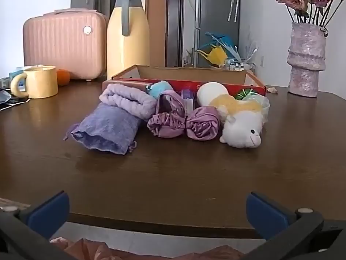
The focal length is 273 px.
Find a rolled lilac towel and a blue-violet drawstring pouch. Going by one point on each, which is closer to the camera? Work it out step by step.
Rolled lilac towel: at (127, 99), depth ~ 46.3 cm
Blue-violet drawstring pouch: at (107, 134), depth ~ 38.4 cm
Compare the depths: 38.4 < 46.3
Answer: blue-violet drawstring pouch
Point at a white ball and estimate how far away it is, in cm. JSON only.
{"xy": [212, 92], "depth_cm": 51.3}
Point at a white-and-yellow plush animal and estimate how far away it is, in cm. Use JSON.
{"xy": [242, 128], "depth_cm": 39.8}
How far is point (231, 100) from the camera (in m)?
0.474
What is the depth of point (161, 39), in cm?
520.9
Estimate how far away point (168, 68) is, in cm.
76.9
